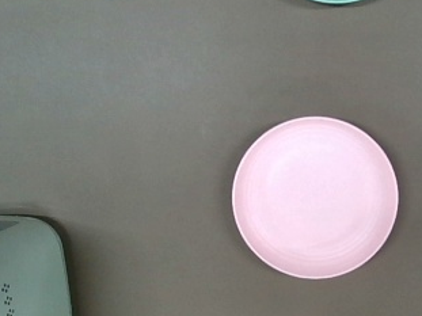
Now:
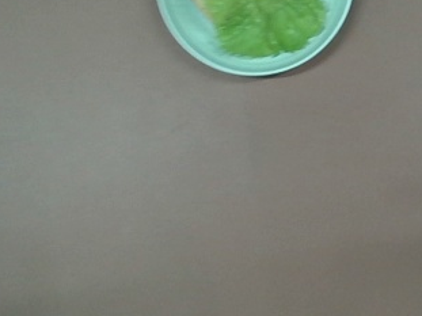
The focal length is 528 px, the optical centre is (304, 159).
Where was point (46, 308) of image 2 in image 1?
[131, 193]
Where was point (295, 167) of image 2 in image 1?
[354, 86]
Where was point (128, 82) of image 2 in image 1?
[214, 0]
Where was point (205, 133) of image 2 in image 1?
[279, 51]
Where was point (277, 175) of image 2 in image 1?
[339, 92]
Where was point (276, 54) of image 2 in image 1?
out of view
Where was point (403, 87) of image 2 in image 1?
out of view
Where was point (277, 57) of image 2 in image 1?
out of view
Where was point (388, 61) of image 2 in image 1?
out of view
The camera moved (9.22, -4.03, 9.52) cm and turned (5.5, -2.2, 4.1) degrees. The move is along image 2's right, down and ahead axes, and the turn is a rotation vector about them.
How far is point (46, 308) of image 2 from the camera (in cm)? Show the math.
Match in image 1: (131, 193)
Lens distortion: small
Corrected for the turn = (131, 193) rotated by (-5.5, 2.2, -4.1) degrees = (156, 255)
Shift in x = 156 - 46 = 110 px
Pixels from centre = 156 - 304 = -148 px
Depth = (focal length × move right - pixels from centre × move ahead) / shift = (528 × 9.22 - (-148) × 9.52) / 110 = (4868.16 - (-1408.96)) / 110 = 6277.12 / 110 = 57.1 cm
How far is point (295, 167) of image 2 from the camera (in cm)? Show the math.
Match in image 1: (354, 86)
Lens distortion: small
Corrected for the turn = (354, 86) rotated by (-5.5, 2.2, -4.1) degrees = (370, 133)
Shift in x = 370 - 295 = 75 px
Pixels from centre = 370 - 304 = 66 px
Depth = (focal length × move right - pixels from centre × move ahead) / shift = (528 × 9.22 - 66 × 9.52) / 75 = (4868.16 - 628.32) / 75 = 4239.84 / 75 = 56.5 cm
